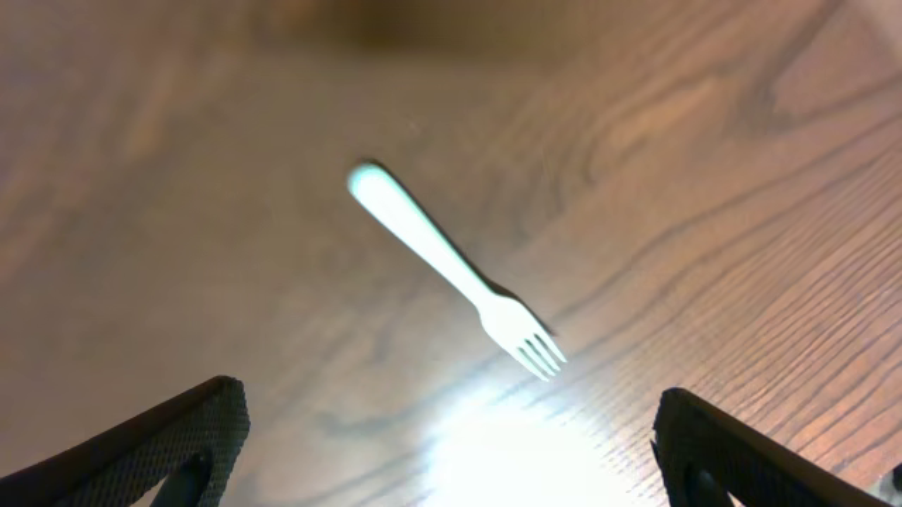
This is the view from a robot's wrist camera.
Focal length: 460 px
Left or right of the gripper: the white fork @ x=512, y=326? The white fork @ x=512, y=326? right.
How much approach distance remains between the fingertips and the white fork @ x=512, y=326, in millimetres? 160 millimetres.
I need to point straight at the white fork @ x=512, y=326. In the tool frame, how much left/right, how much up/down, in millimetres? Move 38 millimetres right and 83 millimetres down.
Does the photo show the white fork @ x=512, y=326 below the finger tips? No.
